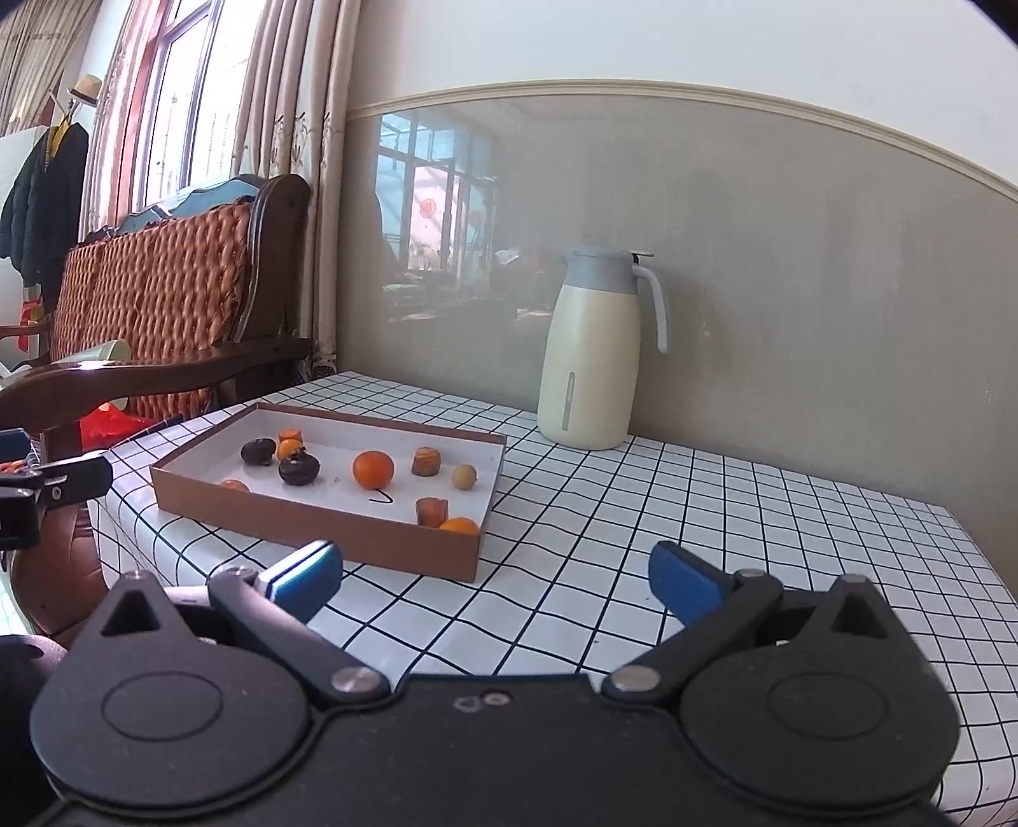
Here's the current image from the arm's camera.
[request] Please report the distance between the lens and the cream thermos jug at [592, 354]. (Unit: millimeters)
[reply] approx. 599 mm
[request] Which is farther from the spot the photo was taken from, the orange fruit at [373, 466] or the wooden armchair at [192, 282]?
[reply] the wooden armchair
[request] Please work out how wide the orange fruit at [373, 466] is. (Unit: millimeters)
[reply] approx. 44 mm
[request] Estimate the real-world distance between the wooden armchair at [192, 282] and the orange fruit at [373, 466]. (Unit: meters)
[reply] approx. 0.73 m
